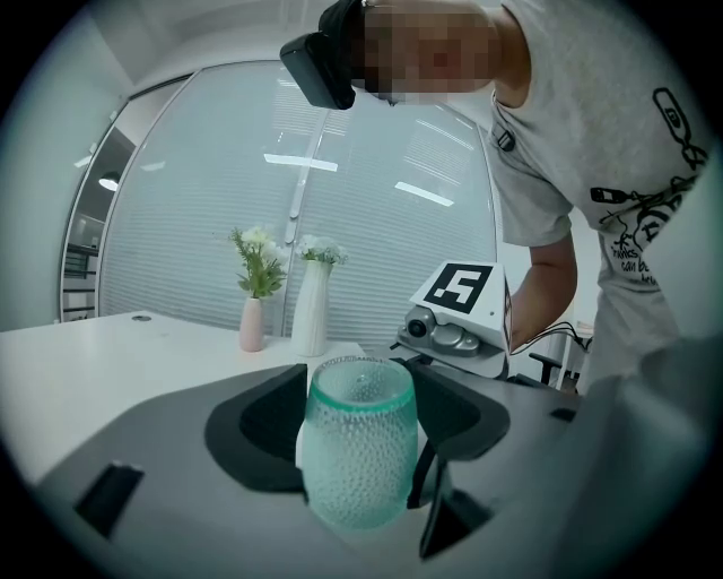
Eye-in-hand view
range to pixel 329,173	59.1 centimeters
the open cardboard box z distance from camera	no open cardboard box in this image
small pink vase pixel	252,323
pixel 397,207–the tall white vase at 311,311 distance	54.1 centimeters
